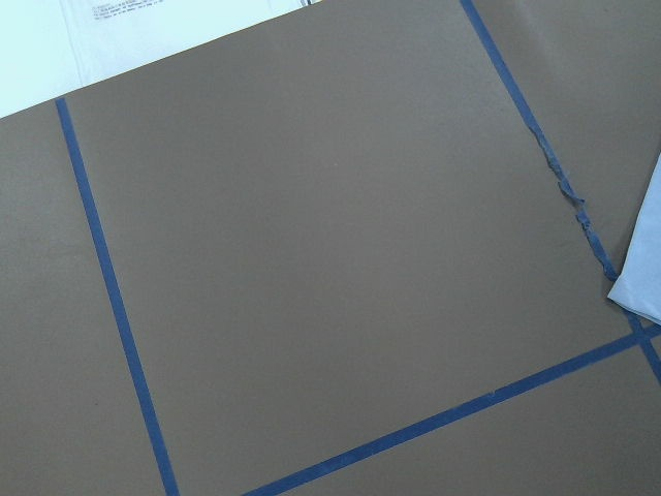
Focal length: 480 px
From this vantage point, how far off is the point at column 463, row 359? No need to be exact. 40 cm.
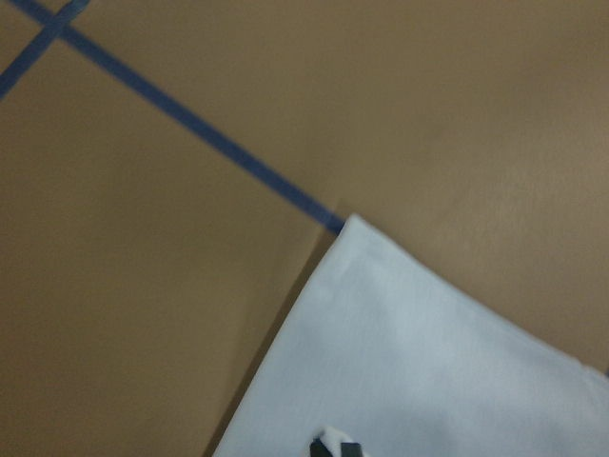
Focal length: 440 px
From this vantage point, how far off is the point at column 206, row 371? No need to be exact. 22 cm.
